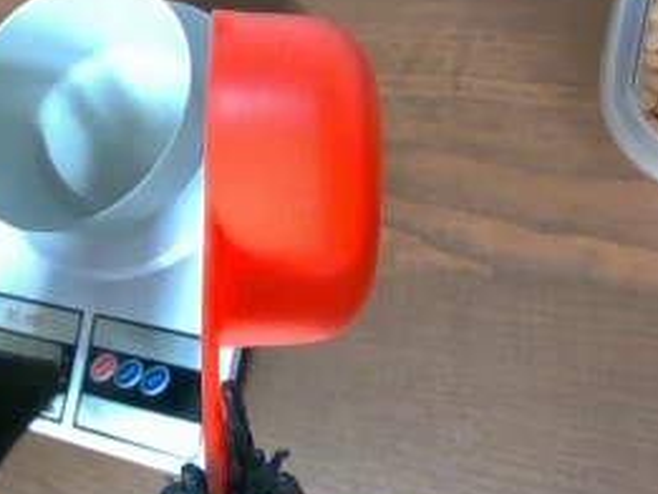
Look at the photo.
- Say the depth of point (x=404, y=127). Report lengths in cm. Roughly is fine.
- Depth: 39cm.
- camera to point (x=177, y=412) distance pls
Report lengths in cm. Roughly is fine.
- Roughly 36cm.
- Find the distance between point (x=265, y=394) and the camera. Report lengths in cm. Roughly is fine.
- I'd say 37cm.
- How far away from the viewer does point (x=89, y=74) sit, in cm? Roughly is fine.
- I'd estimate 39cm.
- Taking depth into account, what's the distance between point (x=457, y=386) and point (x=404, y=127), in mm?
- Best guess: 121mm.
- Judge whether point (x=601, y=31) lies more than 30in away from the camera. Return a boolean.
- false
